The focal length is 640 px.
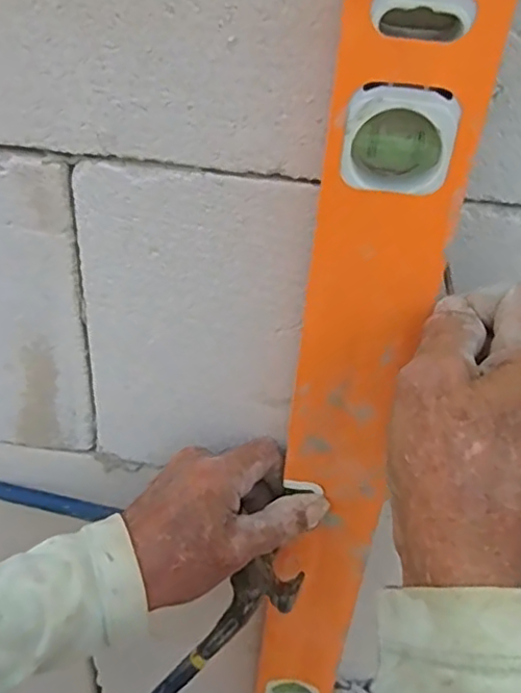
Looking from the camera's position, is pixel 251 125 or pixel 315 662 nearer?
pixel 251 125

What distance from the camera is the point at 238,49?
0.837 ft

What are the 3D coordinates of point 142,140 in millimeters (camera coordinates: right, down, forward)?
(-53, -92, 285)

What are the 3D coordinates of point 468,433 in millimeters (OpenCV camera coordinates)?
(70, 29, 215)

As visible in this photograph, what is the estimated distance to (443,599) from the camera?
0.660ft

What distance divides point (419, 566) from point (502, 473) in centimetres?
4.1

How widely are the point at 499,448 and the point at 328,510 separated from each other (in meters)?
0.174

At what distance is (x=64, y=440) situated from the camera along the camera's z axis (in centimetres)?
41.1

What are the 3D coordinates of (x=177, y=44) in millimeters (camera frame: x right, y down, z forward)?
(-34, -123, 257)

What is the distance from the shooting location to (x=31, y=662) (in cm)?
32.2

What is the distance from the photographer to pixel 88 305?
343mm

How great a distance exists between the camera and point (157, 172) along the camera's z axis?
29.4 cm

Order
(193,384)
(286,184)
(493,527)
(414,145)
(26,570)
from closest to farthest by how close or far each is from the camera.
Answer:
(493,527)
(414,145)
(286,184)
(26,570)
(193,384)

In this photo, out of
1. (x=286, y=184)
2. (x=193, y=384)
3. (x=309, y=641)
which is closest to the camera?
(x=286, y=184)

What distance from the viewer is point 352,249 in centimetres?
27.0

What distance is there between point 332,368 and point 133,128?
14.4cm

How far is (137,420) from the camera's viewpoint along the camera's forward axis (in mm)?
393

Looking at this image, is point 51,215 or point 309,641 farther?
point 309,641

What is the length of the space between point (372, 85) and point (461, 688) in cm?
20.2

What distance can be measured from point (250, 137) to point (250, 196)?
1.08 inches

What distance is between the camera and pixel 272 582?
0.379 m

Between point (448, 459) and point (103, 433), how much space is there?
0.811 ft

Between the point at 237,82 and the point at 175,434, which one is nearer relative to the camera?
the point at 237,82
